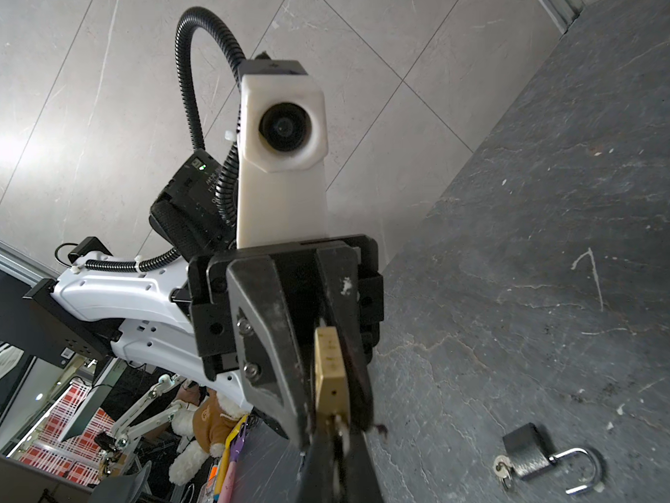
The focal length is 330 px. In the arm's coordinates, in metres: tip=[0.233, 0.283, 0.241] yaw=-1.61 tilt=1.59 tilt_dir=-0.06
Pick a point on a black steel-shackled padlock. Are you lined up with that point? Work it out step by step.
Black steel-shackled padlock: at (527, 460)
Spot straight below the gripper: below the picture
Offset right in the picture ~ -0.022 m
Offset up in the picture ~ 0.104 m
Picture right, in the arm's axes = (cos(yaw), sin(yaw)) = (cos(-1.61), sin(-1.61)) = (-0.039, -0.999)
Picture up, in the arm's axes = (-sin(yaw), cos(yaw)) = (0.999, -0.039)
Move = offset right * picture right + offset up * picture up = -0.022 * (-0.039, -0.999) + 0.104 * (0.999, -0.039) = (0.105, 0.018) m
New position = tip + move = (0.233, 0.283) + (0.105, 0.018) = (0.338, 0.301) m
Distance to move = sqrt(0.105**2 + 0.018**2) = 0.107 m
Lined up (within 0.02 m)? 0.107 >= 0.02, so no
